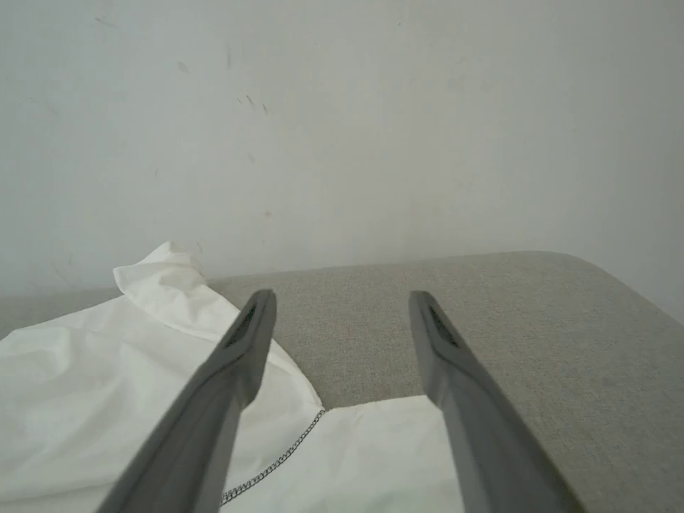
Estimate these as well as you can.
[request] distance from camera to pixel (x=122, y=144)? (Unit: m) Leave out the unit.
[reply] 0.497
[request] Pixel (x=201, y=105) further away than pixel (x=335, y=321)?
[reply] Yes
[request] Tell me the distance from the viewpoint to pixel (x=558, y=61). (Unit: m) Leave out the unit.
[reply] 0.448
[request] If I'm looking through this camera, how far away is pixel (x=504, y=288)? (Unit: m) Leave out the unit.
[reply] 0.381
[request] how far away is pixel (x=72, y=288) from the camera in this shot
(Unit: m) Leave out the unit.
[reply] 0.616
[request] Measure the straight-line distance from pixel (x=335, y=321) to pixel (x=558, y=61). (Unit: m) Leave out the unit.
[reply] 0.444
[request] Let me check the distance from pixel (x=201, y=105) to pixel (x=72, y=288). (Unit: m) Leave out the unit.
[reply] 0.414
